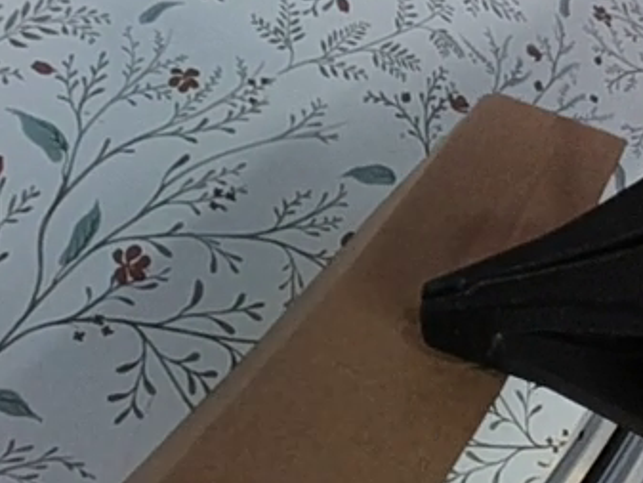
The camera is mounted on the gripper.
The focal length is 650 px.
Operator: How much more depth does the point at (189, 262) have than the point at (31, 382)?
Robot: 3.7 centimeters.
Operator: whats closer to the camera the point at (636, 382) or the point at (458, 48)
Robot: The point at (636, 382).
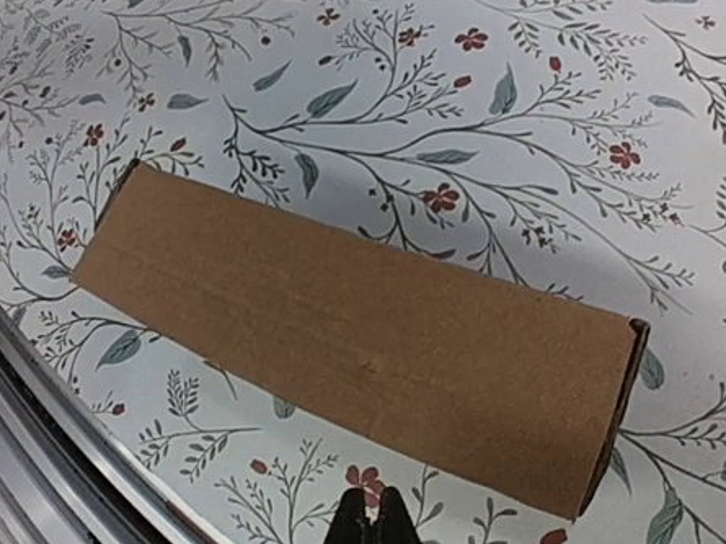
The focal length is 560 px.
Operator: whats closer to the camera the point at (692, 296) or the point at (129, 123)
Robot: The point at (692, 296).
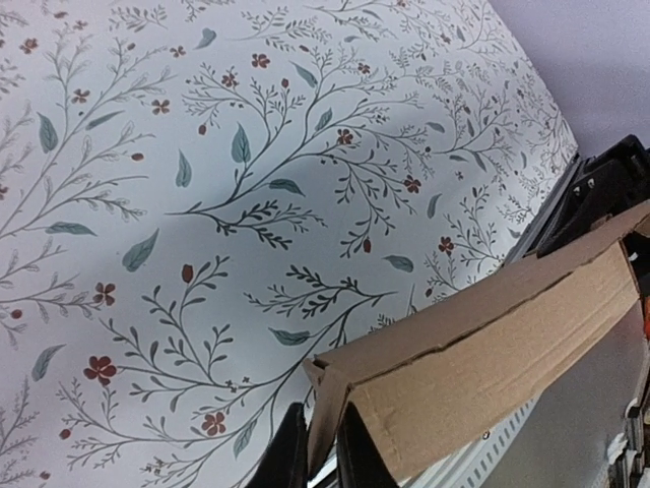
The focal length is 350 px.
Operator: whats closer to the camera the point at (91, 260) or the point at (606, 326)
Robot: The point at (606, 326).
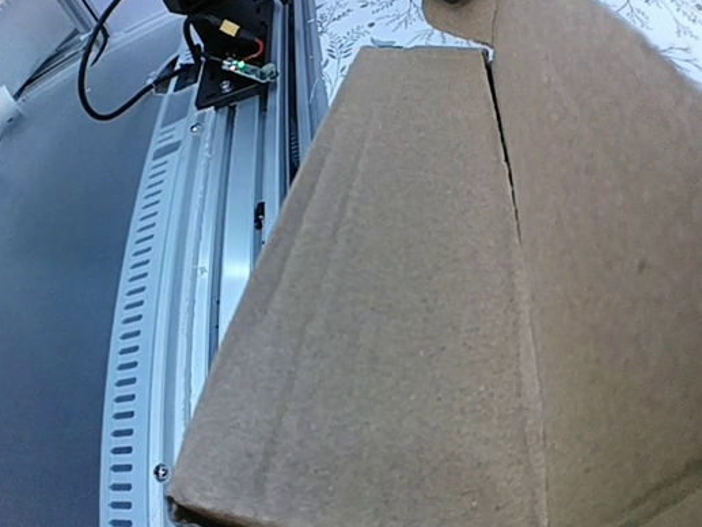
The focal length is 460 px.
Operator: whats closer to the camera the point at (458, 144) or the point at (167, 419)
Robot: The point at (458, 144).
